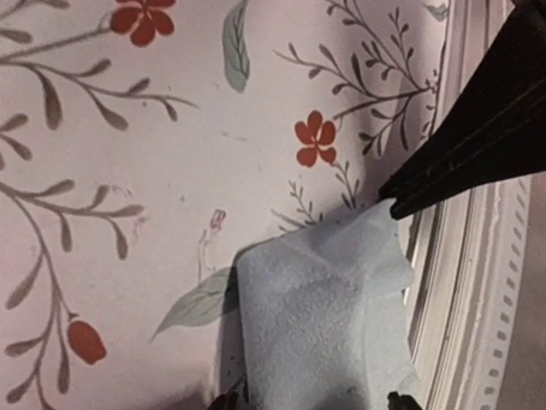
From the viewpoint of this photo, pixel x=457, y=242 is eighteen centimetres away.
The range from the camera to pixel x=63, y=249 is eight centimetres.
Of pixel x=1, y=179 and pixel x=310, y=161, the lower depth value goes to pixel x=1, y=179.
Of pixel x=401, y=196 and pixel x=227, y=363, the one in front from the camera's view is pixel x=227, y=363.
The z-distance from the camera to pixel x=321, y=147 is thirteen centimetres.
A string stretched from pixel x=63, y=249 to pixel x=457, y=242 would measure sixteen centimetres.
Pixel x=227, y=363 lies at a distance from pixel x=321, y=147 of about seven centimetres.
Taking depth into account, pixel x=1, y=179 and pixel x=310, y=161 are eight centimetres apart.
